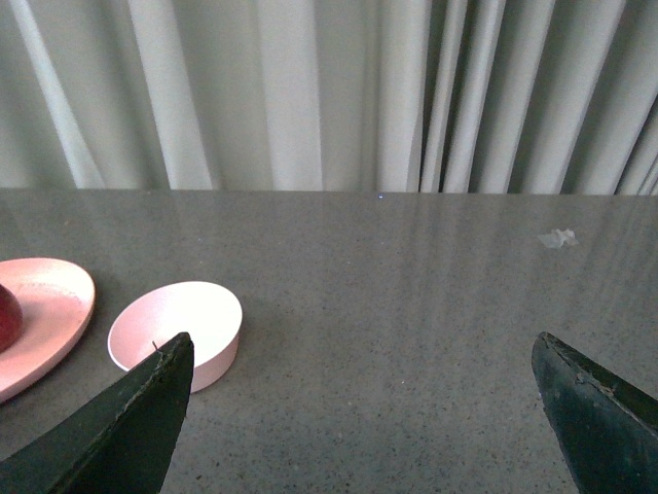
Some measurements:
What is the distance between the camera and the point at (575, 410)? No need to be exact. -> around 8cm
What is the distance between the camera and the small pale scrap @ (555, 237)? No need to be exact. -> around 58cm
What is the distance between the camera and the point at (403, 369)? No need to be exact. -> around 38cm
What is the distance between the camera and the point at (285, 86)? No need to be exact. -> around 61cm
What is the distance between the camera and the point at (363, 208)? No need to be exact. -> around 65cm
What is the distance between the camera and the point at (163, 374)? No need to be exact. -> around 8cm
